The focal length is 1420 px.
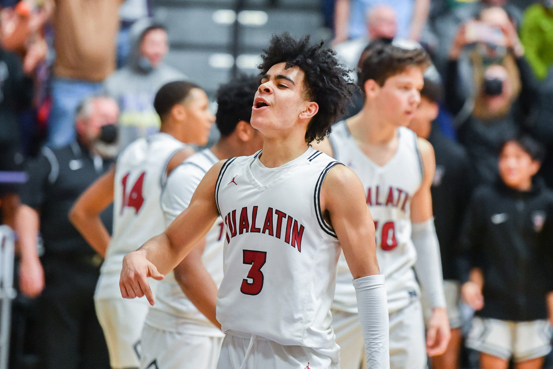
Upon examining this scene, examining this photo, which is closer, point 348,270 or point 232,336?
point 232,336

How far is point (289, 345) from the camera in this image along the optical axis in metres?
5.17

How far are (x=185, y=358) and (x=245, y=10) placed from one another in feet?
40.7

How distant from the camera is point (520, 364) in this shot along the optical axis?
38.3 feet

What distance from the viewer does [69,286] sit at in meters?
11.2

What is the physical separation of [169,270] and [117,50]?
457 inches

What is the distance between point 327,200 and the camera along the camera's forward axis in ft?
16.8

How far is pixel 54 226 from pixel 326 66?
6.38m

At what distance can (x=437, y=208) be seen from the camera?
12430mm

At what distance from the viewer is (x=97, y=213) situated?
9.20 metres

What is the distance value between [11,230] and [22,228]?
0.61m

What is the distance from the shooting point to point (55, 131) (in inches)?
584

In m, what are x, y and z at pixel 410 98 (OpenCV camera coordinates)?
(0.73, -0.47, 7.74)

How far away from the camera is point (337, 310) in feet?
24.7

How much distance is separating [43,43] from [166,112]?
8095 millimetres

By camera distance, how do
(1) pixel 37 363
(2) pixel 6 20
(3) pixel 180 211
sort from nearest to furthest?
(3) pixel 180 211, (1) pixel 37 363, (2) pixel 6 20

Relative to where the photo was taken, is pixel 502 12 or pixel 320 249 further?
pixel 502 12

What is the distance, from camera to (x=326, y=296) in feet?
17.4

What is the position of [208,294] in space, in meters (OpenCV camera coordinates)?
(-0.30, 0.49, 6.32)

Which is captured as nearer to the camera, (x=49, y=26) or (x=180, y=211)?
(x=180, y=211)

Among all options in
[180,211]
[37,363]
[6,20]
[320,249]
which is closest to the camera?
[320,249]

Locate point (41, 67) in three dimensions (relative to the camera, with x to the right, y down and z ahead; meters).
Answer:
(-2.67, -1.33, 16.11)

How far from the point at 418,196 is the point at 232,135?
1.21m
